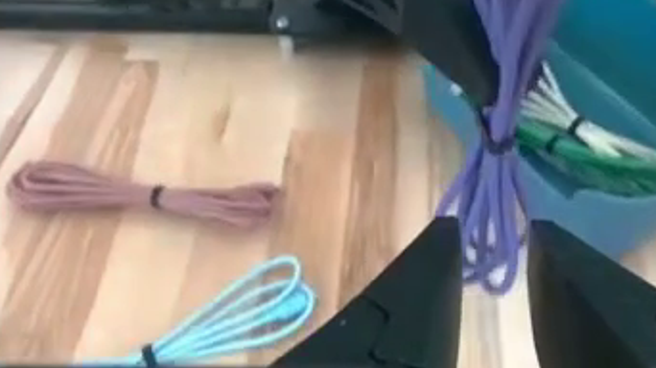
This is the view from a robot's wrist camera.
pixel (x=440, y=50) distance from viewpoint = 15 centimeters.
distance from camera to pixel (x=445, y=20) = 14 centimeters.
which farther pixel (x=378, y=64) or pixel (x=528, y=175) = Pixel (x=378, y=64).
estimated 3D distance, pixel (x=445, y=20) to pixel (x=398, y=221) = 24 centimeters.
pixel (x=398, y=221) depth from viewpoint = 38 centimeters.
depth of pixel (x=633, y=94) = 40 centimeters.
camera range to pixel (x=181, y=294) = 37 centimeters.
